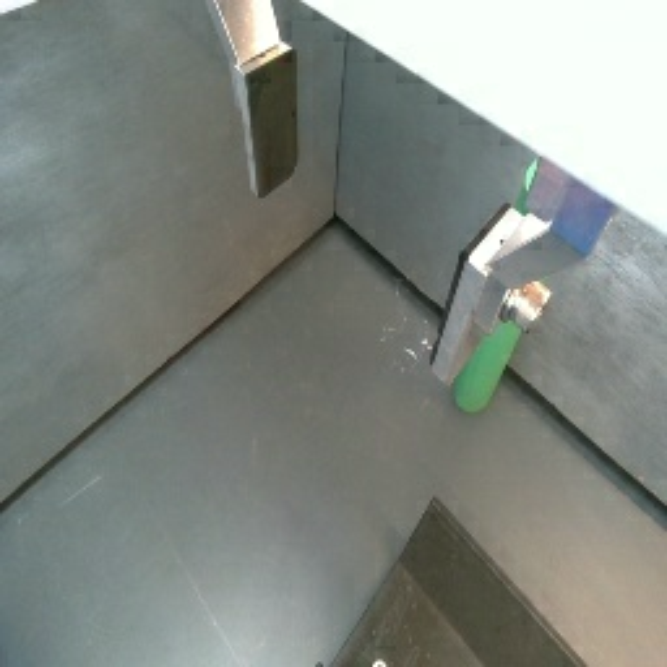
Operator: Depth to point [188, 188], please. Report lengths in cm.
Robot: About 33.4 centimetres from the camera.
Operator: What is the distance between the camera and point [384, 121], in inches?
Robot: 15.1 inches or so.
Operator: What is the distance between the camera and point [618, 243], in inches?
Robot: Close to 11.4 inches.
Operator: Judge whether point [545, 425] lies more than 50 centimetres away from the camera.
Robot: No
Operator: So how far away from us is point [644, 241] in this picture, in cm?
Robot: Around 28.3 centimetres.
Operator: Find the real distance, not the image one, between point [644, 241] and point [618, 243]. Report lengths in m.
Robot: 0.015 metres
